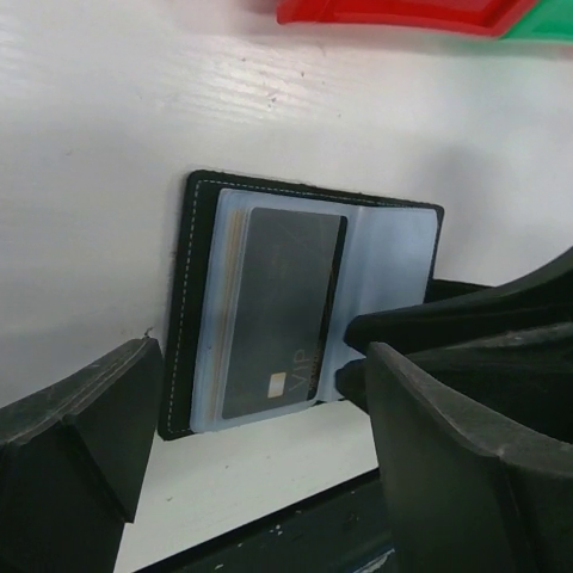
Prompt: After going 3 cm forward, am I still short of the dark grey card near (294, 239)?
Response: yes

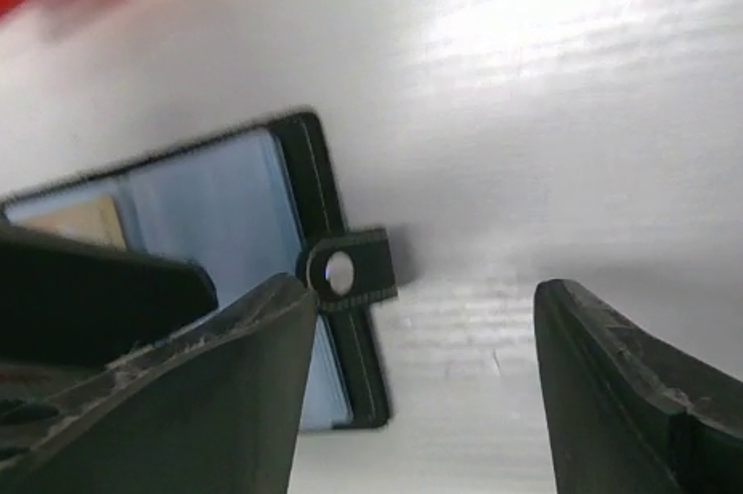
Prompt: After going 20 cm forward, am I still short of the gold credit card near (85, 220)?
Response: no

